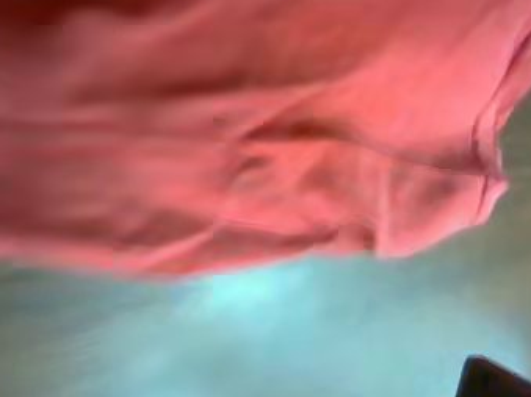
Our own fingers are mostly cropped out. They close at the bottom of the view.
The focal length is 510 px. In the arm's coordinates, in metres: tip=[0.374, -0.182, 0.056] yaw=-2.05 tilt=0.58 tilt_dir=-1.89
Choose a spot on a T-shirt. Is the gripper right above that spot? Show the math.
T-shirt: pixel (155, 99)
Going straight down, the gripper lands at: (83, 250)
Error right in the image ~ 0.024 m
Error up in the image ~ 0.042 m
Image right, in the arm's axes = (cos(yaw), sin(yaw)) = (cos(-2.05), sin(-2.05)) = (-0.461, -0.887)
Image up, in the arm's axes = (-sin(yaw), cos(yaw)) = (0.887, -0.461)
Move = error right * image right + error up * image up = 0.024 * (-0.461, -0.887) + 0.042 * (0.887, -0.461) = (0.026, -0.041) m
New position = tip + move = (0.374, -0.182) + (0.026, -0.041) = (0.400, -0.223) m
Distance to move = sqrt(0.026**2 + (-0.041)**2) = 0.049 m
Lined up (within 0.02 m)? 0.049 >= 0.02, so no
